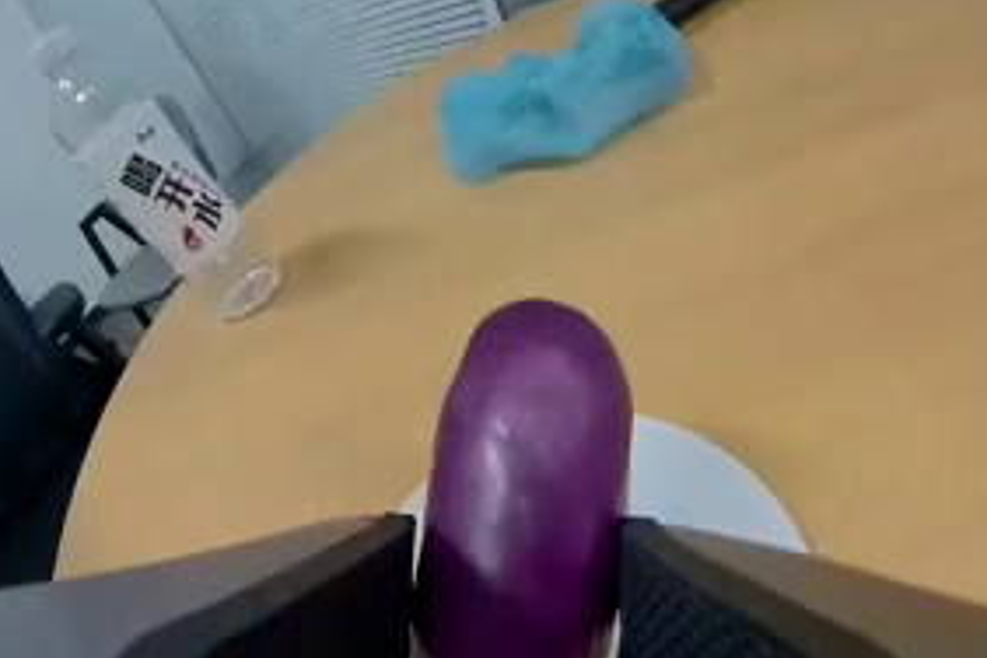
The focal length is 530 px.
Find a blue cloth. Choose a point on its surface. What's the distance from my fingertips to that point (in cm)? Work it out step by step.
Where the fingertips would meet: pixel (490, 514), depth ≈ 10.7 cm
Blue cloth: pixel (551, 106), depth ≈ 36.5 cm
Ahead = object depth - fingertip depth = 36.5 - 10.7 = 25.8 cm
Right of the fingertips ≈ 2.7 cm
Down from the fingertips ≈ -16.6 cm
Total distance = √(ahead² + right² + down²) = √(25.8² + 2.7² + (-16.6)²) = 30.8 cm
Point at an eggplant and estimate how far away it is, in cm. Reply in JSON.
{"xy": [537, 418], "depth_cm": 10.2}
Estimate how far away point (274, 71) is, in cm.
127.7
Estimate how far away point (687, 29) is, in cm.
45.1
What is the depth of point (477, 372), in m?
0.11
